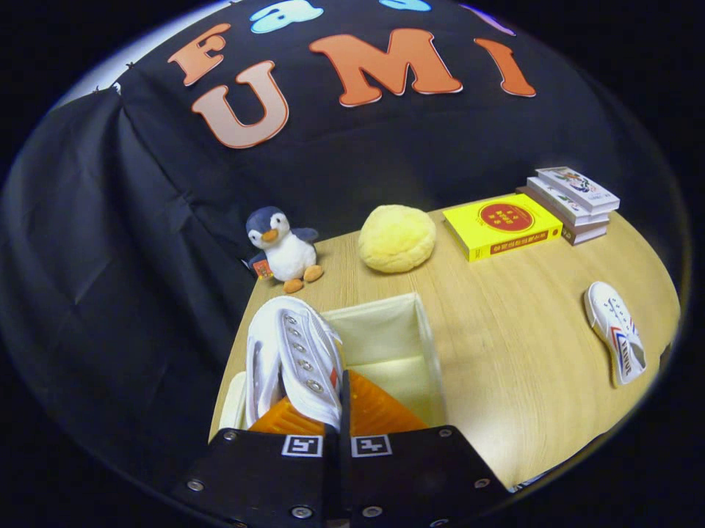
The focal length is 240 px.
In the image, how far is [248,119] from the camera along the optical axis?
558 millimetres

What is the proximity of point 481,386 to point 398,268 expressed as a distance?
12.30 inches

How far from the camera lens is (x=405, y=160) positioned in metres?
0.66

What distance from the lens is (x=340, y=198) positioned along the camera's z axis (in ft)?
2.52

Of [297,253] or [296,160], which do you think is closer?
[297,253]

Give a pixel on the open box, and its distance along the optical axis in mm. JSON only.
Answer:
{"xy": [428, 345], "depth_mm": 207}

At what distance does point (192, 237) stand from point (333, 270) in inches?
23.41

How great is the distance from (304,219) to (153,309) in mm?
669

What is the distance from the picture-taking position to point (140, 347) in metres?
0.50

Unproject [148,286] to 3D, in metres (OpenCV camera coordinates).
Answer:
(-0.719, 0.083, 0.627)

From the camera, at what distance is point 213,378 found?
0.72 m

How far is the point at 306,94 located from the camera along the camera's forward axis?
0.50 meters

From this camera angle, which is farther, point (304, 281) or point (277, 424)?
point (304, 281)

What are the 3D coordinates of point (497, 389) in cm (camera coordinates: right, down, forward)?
(21.8, 20.6, 26.0)

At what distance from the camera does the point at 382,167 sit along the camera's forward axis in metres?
0.68

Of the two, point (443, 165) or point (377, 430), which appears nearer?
point (377, 430)

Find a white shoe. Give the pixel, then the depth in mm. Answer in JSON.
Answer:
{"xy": [294, 359], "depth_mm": 117}

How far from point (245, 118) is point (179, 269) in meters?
0.66

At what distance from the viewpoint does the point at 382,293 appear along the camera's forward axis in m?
0.50
